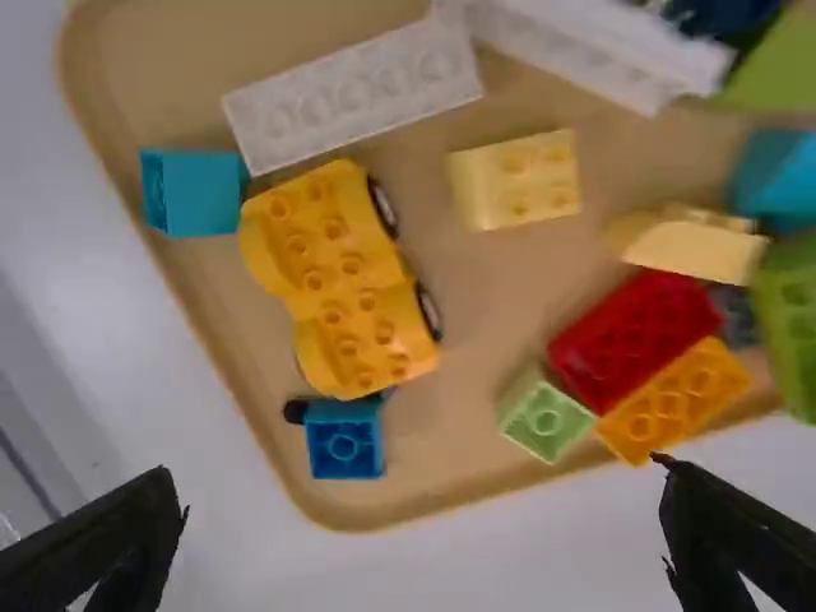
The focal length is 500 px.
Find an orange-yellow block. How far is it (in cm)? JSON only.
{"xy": [675, 400], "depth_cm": 21.3}
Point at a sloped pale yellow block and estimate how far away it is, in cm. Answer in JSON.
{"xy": [690, 247], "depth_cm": 18.2}
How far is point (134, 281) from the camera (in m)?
0.232
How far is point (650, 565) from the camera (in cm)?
27.3
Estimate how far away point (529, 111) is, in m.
0.198
